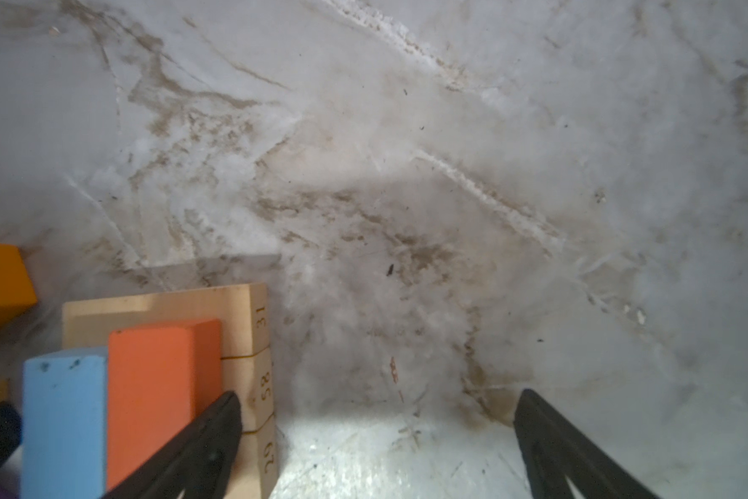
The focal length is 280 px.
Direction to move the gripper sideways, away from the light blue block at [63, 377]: right.
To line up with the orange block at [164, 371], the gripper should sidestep left.
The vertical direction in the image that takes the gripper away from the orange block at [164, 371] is down.
